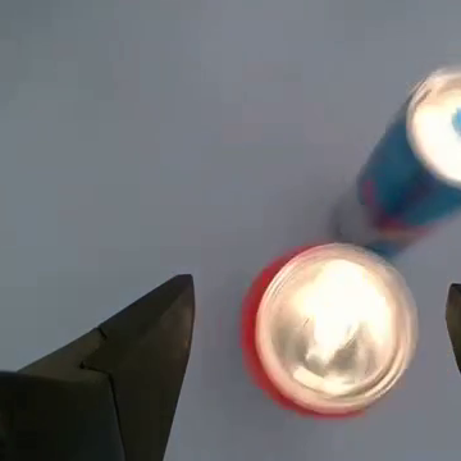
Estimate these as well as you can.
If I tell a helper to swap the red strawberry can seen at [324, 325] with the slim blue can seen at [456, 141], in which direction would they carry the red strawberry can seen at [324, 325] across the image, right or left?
right

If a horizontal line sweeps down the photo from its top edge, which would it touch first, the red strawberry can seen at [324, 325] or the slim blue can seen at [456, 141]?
the slim blue can

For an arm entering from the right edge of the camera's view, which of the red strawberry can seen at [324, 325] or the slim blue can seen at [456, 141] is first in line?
the slim blue can

